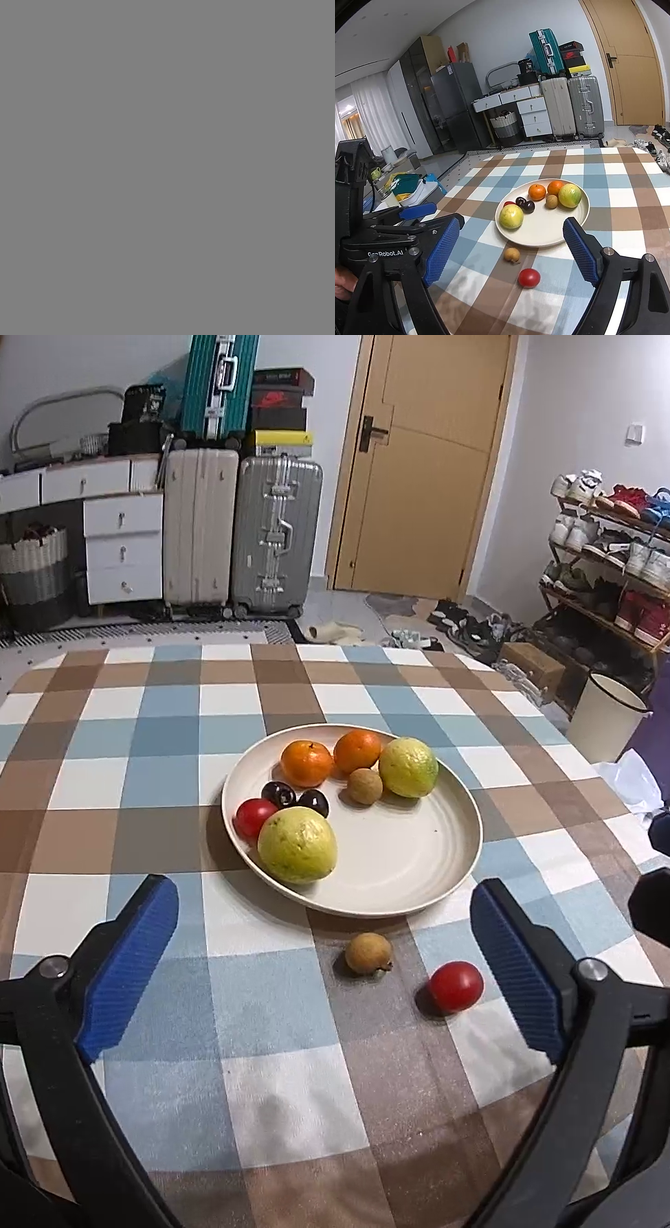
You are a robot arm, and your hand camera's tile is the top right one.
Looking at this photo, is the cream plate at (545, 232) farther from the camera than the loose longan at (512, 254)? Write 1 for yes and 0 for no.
1
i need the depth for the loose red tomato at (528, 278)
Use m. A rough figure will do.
0.18 meters
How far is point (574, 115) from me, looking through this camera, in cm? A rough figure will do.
161 centimeters
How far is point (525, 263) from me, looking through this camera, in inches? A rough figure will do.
9 inches
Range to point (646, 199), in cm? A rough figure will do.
23 centimeters
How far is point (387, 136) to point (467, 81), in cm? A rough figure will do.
217 centimeters
